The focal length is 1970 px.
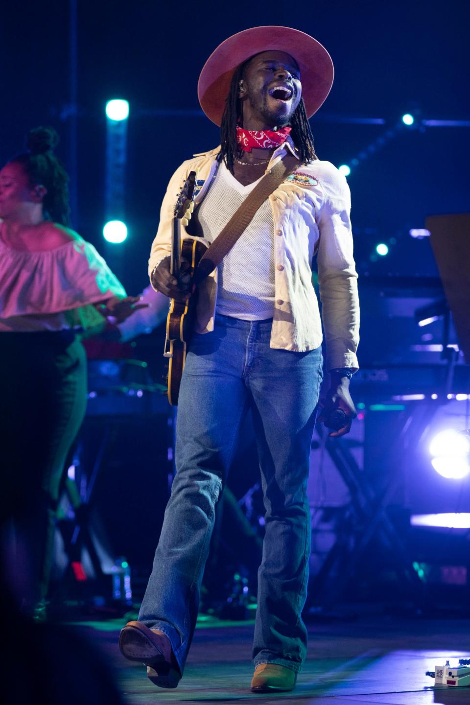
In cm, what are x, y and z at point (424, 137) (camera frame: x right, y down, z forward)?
(159, -180, 1653)

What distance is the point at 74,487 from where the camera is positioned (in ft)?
36.3

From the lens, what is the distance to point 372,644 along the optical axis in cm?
825

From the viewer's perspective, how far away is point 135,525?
1150cm

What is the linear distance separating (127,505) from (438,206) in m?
5.94

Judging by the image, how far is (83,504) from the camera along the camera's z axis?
10.8 meters

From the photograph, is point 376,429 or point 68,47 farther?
point 68,47

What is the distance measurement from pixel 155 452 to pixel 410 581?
1832 mm

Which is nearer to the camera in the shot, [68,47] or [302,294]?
[302,294]

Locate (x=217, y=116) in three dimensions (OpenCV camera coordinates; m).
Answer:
(-0.06, -0.85, 7.08)

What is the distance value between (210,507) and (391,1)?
34.3ft

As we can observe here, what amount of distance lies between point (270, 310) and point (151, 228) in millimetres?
11087

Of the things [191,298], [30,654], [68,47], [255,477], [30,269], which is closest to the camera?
[30,654]

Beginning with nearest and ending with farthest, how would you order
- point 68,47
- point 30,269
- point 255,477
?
point 30,269 → point 255,477 → point 68,47

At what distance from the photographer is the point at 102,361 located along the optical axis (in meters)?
10.4

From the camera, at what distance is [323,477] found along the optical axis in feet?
37.0

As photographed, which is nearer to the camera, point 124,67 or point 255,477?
point 255,477

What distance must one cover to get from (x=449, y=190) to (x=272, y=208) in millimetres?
10754

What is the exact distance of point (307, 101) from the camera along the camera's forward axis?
7250 millimetres

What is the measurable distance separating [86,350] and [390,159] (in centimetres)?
689

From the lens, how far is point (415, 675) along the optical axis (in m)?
6.40

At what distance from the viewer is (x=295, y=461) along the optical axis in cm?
604

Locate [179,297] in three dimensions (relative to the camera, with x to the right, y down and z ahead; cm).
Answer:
(-17, -17, 602)
